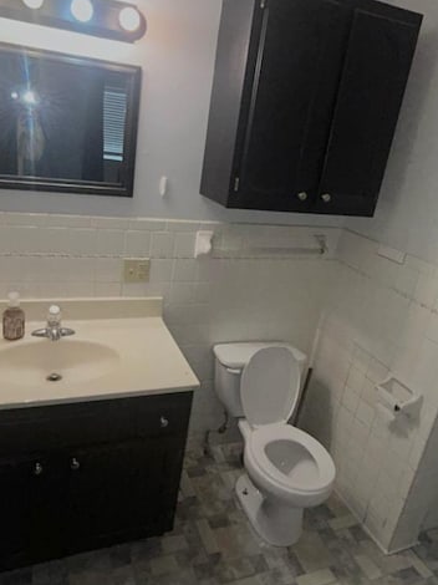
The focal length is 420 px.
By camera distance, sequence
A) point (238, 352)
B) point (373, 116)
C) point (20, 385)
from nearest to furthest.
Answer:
point (20, 385)
point (373, 116)
point (238, 352)

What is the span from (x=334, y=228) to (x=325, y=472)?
43.2 inches

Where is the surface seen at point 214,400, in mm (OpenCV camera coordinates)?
(-26, 549, 2191)

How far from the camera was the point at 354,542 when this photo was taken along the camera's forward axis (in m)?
1.92

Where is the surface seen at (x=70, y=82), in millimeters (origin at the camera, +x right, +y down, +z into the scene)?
(-504, -710, 1403)

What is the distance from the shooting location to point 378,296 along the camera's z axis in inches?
74.2

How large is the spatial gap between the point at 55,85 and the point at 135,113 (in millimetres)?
277

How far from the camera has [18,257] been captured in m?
1.56

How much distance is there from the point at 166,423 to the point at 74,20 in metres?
1.36

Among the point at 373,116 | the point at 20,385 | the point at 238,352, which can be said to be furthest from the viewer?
the point at 238,352

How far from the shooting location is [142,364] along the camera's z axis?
155 cm

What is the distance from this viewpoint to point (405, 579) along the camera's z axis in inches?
70.6

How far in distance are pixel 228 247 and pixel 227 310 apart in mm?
313

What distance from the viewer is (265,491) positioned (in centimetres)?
171

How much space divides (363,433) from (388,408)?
321 millimetres

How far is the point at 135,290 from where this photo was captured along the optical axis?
1787 mm

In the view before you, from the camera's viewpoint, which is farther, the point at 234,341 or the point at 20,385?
the point at 234,341

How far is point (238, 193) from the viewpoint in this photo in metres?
1.53

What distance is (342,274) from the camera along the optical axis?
211 centimetres

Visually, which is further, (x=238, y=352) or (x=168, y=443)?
(x=238, y=352)

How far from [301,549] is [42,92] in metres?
2.04

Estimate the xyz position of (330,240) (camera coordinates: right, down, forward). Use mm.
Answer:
(543, -256, 2086)

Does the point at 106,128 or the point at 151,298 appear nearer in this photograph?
the point at 106,128
